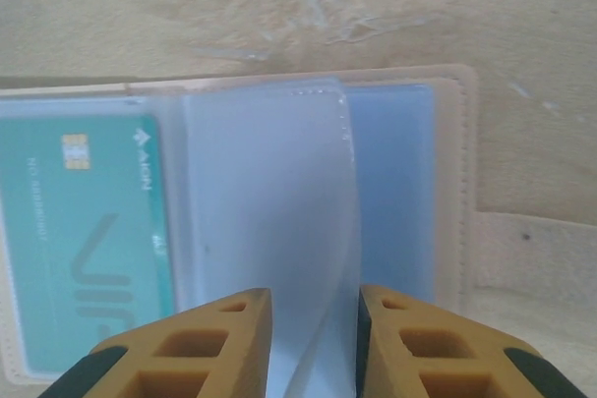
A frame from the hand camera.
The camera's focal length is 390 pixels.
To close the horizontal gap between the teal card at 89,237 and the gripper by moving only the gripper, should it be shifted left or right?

left

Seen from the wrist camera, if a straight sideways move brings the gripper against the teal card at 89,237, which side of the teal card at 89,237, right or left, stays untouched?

left

